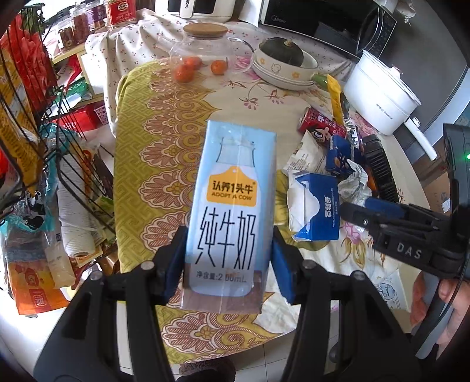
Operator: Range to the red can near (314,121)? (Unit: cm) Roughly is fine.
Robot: 27 centimeters.
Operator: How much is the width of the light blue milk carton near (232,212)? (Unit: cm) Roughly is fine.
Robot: 5 centimeters.
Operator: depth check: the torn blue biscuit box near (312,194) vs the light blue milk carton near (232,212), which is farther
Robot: The torn blue biscuit box.
